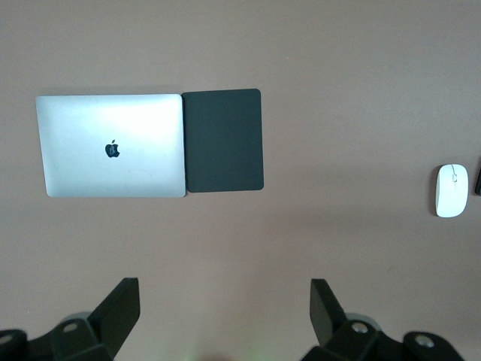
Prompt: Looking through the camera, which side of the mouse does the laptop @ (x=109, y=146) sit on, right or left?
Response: left

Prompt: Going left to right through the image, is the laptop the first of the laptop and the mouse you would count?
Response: yes

